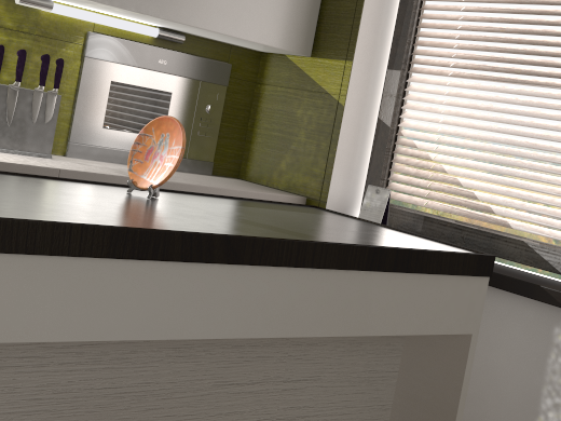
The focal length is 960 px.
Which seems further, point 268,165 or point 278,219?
point 268,165

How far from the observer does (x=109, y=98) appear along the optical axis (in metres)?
3.60

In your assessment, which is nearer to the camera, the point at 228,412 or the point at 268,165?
the point at 228,412

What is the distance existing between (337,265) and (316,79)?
6.25ft

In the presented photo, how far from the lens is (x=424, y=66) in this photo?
38.8 feet

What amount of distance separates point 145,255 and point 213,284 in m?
0.17

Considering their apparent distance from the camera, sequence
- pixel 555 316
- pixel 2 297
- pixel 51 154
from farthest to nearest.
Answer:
1. pixel 51 154
2. pixel 555 316
3. pixel 2 297

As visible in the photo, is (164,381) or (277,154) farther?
(277,154)

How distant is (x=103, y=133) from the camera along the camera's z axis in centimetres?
361

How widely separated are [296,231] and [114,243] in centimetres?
56

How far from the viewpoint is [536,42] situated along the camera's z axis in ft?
10.6

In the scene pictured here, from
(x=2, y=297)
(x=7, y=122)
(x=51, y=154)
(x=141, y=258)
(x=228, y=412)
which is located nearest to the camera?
(x=2, y=297)

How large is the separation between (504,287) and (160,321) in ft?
5.07

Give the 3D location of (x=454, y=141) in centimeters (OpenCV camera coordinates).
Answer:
(64, -25, 346)

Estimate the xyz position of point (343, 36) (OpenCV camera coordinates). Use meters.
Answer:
(0.24, -0.67, 3.66)

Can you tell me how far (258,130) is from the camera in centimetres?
401

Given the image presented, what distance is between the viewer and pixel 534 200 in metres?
3.18

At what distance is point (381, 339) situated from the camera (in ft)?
7.91

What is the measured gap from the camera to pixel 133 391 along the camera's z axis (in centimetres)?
196

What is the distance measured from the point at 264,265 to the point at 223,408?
0.44 meters

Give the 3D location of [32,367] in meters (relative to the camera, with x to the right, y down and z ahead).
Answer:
(-0.45, 0.29, 1.80)

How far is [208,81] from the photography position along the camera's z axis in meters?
3.87

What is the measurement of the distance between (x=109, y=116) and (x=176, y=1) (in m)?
0.55
